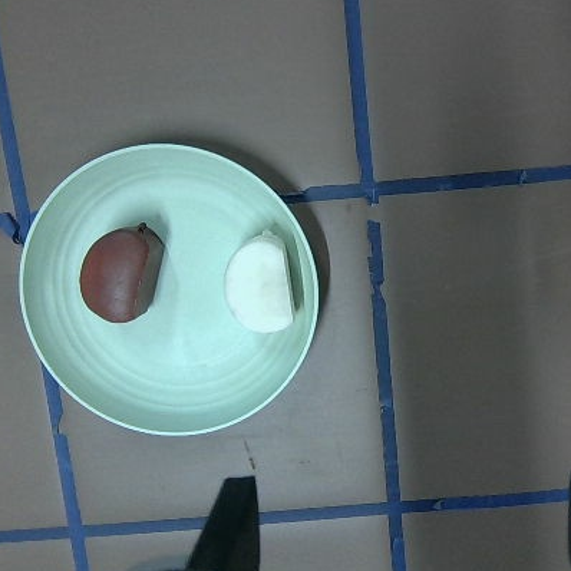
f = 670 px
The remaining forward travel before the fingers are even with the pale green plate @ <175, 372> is 31.0 cm.
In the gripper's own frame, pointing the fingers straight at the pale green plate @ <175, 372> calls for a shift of 14.6 cm to the left and 5.2 cm down.
